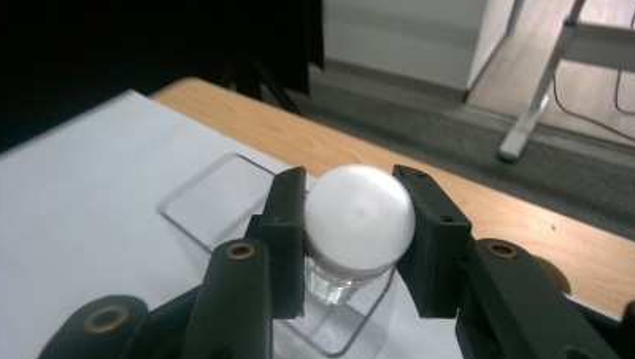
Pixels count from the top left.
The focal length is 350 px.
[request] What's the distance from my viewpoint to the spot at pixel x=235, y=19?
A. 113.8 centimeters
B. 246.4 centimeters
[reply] A
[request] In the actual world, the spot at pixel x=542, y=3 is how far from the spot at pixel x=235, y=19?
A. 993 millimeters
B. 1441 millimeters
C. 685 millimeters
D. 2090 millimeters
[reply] D
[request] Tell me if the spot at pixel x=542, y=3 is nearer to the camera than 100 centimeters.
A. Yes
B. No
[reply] B
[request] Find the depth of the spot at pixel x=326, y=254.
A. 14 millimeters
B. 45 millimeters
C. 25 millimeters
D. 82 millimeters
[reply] D
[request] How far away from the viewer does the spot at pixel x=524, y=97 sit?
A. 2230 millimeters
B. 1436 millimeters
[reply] B
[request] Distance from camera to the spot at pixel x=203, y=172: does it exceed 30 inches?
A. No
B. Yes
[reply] A
